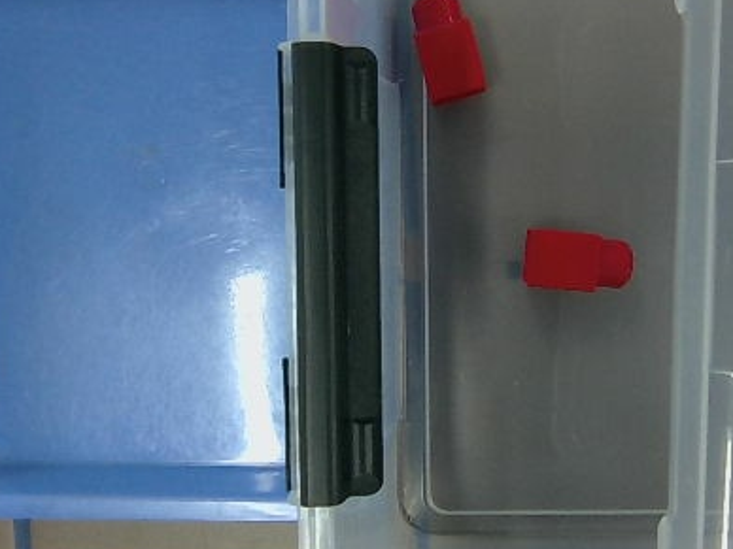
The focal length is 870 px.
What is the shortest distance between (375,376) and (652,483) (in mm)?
234

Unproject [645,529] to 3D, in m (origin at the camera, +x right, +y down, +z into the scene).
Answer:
(0.162, 0.149, 0.501)

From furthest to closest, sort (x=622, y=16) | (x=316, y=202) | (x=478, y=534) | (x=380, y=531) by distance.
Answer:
(x=478, y=534), (x=622, y=16), (x=380, y=531), (x=316, y=202)

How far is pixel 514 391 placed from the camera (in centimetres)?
50.2

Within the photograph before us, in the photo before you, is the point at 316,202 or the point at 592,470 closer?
the point at 316,202

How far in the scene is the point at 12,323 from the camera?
53.6 centimetres

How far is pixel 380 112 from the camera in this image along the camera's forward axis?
0.350 metres

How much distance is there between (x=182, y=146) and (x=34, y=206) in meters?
0.094

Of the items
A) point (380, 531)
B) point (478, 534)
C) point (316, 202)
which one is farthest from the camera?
point (478, 534)

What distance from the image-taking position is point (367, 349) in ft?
1.141

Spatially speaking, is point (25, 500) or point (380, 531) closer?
point (380, 531)

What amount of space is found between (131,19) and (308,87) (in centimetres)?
22.6

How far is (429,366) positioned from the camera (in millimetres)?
506

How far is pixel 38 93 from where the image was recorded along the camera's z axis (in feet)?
1.713

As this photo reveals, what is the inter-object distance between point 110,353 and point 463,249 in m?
0.217

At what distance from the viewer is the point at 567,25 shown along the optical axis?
479 millimetres

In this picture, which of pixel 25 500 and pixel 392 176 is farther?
pixel 25 500

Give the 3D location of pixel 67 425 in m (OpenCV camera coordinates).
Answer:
(-0.176, 0.089, 0.538)

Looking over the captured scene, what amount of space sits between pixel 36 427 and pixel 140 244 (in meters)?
0.127

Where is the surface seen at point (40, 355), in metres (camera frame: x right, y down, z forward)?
(-0.191, 0.048, 0.536)

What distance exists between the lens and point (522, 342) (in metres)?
0.498

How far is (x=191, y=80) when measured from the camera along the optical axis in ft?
1.680

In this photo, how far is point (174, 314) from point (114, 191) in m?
0.080
